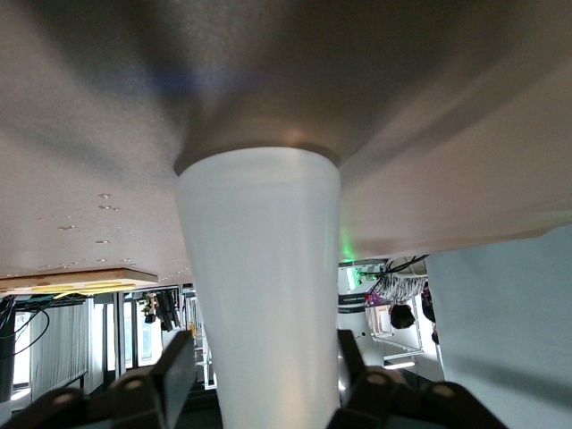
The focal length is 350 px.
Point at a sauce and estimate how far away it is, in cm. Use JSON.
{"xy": [264, 295], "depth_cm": 11.7}
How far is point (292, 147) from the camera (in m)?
0.12
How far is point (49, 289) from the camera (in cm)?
57.3
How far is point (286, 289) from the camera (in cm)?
11.7
